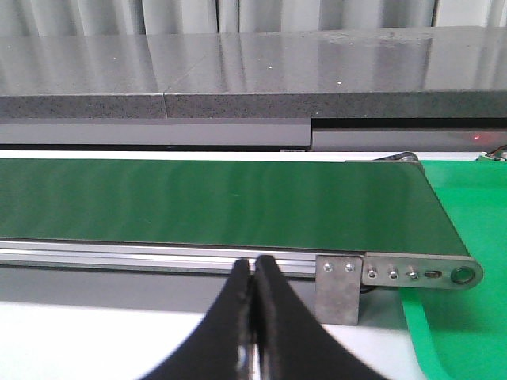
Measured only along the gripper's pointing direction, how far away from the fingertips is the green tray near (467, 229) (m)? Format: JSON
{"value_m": 0.279}

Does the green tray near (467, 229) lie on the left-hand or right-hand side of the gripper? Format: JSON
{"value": "right"}

